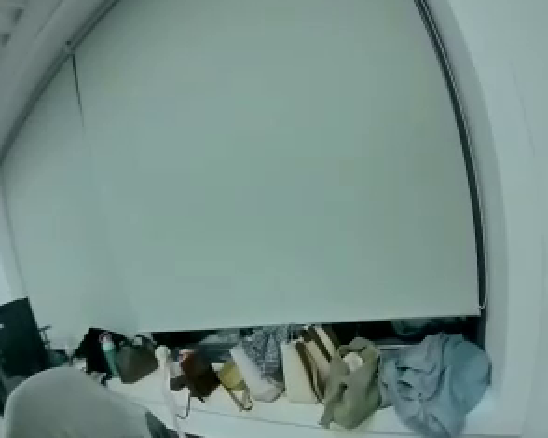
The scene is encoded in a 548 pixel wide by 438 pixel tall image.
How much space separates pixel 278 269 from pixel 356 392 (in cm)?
54.7

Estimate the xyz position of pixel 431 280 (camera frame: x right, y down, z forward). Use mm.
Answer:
(533, 180, 874)

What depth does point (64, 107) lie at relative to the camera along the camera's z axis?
173.6 centimetres

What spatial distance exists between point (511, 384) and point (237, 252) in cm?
107.9

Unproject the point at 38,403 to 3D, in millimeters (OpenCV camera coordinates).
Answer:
(-686, 470, 534)

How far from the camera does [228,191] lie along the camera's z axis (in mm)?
1181

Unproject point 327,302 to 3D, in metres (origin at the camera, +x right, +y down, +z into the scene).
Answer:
(0.204, 0.309, 1.024)

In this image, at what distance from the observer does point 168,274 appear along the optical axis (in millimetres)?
1360

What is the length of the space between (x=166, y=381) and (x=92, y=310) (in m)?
0.984

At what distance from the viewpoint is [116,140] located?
1.481 meters

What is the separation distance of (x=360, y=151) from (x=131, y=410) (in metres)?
1.077

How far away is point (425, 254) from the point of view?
88.3 cm

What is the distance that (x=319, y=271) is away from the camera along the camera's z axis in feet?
3.386

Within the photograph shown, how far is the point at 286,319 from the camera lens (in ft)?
3.600

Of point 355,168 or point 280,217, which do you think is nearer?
point 355,168

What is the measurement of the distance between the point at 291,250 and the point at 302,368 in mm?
438

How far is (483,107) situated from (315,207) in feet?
1.953

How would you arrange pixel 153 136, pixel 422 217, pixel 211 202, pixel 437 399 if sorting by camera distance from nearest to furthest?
pixel 437 399, pixel 422 217, pixel 211 202, pixel 153 136

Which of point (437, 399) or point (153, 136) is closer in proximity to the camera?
point (437, 399)

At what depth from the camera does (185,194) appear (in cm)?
127.9

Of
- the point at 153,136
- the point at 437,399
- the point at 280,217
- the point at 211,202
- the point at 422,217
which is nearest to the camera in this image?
the point at 437,399

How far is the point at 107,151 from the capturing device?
60.07 inches

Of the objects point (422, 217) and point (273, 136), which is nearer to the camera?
point (422, 217)
